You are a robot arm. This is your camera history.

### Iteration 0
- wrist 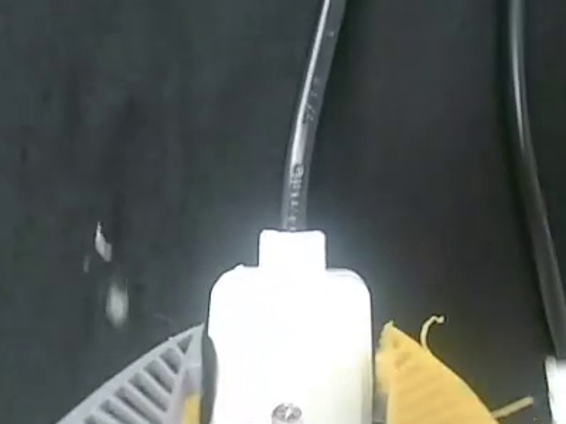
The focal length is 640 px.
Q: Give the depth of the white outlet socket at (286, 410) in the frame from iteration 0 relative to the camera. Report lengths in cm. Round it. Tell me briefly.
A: That's 13 cm.
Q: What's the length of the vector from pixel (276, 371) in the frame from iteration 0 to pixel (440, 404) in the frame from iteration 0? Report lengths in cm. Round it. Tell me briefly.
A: Somewhere around 4 cm.

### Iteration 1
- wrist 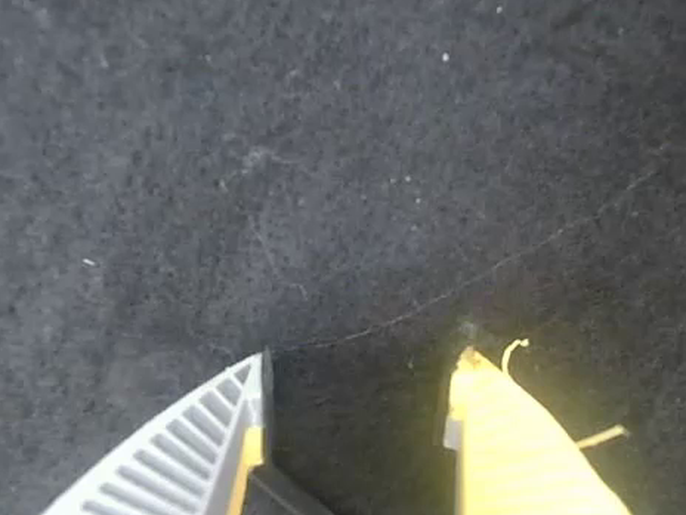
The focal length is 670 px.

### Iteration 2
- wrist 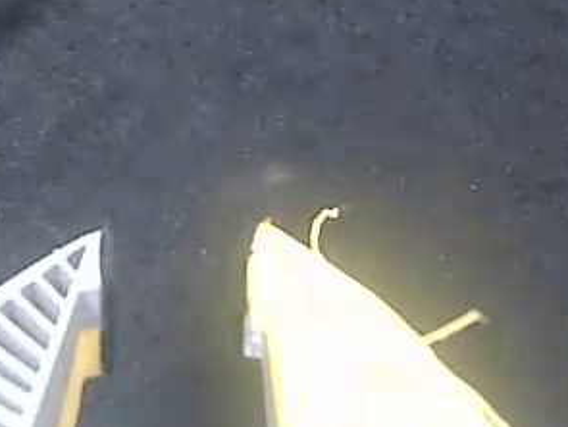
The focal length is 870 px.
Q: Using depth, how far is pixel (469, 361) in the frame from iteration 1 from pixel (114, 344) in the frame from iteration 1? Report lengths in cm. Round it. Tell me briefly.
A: Roughly 6 cm.
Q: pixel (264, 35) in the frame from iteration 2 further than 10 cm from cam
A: Yes
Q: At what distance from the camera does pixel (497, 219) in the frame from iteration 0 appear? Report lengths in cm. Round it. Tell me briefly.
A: Maybe 15 cm.
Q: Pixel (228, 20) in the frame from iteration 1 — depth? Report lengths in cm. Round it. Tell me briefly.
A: Approximately 10 cm.
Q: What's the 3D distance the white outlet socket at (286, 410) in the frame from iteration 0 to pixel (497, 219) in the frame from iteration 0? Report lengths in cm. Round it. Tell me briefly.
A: I get 7 cm.
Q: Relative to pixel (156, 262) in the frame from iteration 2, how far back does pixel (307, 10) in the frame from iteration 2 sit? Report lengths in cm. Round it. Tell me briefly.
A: 3 cm farther.
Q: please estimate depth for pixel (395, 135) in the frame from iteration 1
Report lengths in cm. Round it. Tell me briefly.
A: About 11 cm.
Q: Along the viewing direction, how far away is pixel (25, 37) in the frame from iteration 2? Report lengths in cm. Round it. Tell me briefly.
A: It's 18 cm away.
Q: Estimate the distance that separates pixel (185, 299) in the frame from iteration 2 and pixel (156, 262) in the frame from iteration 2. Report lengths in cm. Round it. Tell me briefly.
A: About 1 cm, straight-line.
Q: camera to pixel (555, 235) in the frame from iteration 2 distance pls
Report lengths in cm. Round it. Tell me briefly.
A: It's roughly 20 cm from the lens.
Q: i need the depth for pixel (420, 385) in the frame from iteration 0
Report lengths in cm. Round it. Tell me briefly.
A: 11 cm.
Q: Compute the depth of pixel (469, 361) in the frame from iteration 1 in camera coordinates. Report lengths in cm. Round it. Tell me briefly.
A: Maybe 12 cm.
